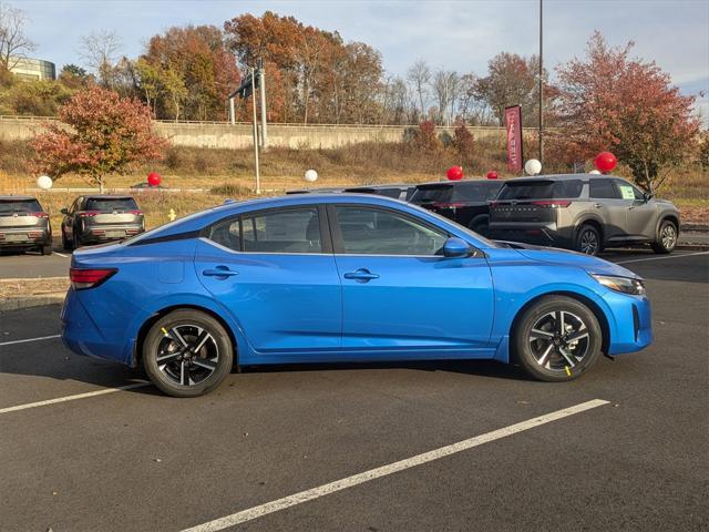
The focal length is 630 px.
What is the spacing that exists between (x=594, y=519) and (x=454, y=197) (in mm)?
13125

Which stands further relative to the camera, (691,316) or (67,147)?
(67,147)

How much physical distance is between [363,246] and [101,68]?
81929mm

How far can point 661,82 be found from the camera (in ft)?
108

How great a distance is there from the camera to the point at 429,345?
4957mm

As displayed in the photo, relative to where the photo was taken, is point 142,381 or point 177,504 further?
point 142,381

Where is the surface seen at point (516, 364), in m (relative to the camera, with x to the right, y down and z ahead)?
(1.32, 0.80, 5.13)

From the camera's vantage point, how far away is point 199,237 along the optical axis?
496cm

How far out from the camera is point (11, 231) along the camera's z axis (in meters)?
16.5

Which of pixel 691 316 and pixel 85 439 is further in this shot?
pixel 691 316

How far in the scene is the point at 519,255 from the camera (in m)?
5.12

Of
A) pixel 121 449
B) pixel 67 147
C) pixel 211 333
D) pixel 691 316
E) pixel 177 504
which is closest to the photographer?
pixel 177 504

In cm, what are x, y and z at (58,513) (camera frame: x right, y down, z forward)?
(-150, 125, 319)

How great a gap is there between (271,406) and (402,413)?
995mm

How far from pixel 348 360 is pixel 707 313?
201 inches

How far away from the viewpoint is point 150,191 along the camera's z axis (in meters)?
34.3

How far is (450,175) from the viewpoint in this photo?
79.3 feet

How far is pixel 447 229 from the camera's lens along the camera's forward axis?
5055mm

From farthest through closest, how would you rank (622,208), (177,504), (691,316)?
(622,208)
(691,316)
(177,504)

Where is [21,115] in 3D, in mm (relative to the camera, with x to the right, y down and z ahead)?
(-34091, -15372, 64500)

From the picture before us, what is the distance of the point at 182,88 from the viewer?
7881 cm

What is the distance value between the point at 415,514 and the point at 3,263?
1538 centimetres

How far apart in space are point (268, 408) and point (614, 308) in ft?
9.36
